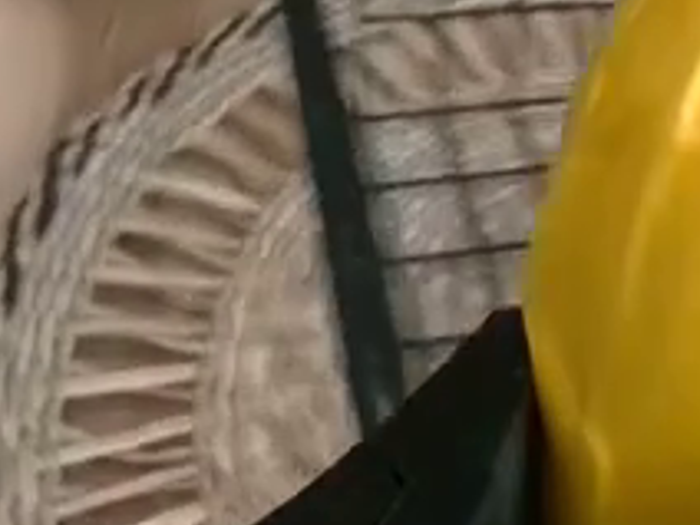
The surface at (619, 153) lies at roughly 3.2 inches from the camera.
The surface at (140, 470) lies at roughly 11.2 inches from the camera.
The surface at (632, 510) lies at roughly 3.2 inches from the camera.
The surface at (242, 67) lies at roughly 14.2 inches from the camera.
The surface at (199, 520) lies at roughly 10.9 inches from the camera.
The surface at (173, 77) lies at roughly 14.1 inches from the camera.
